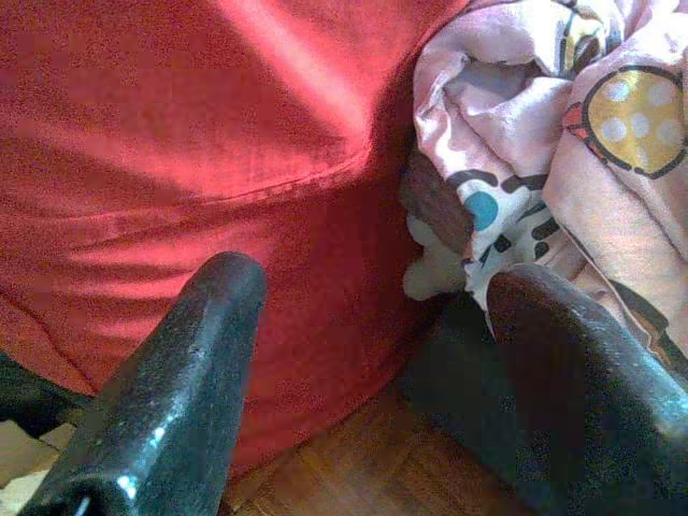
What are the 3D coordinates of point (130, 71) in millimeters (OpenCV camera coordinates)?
(-69, -61, 141)

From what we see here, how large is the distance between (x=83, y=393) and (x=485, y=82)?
0.37 meters

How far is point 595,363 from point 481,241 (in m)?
0.24

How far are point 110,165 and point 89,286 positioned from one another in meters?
0.09

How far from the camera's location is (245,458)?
0.51 meters

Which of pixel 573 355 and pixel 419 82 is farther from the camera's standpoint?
pixel 419 82

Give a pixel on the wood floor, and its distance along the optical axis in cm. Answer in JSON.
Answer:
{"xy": [355, 473], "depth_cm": 56.3}

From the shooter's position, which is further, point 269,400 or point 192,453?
point 269,400

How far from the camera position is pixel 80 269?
211 mm

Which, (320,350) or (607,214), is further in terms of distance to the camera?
(320,350)

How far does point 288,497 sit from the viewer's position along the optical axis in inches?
21.26

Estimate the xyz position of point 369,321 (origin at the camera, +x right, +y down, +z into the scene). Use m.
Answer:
(0.032, 0.081, 0.538)

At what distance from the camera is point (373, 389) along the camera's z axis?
0.60 meters

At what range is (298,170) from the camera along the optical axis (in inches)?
9.80

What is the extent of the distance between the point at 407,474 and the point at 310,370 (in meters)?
0.22

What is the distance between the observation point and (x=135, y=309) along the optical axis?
10.15 inches

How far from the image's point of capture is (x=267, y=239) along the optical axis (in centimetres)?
31.1

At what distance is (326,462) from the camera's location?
0.57m
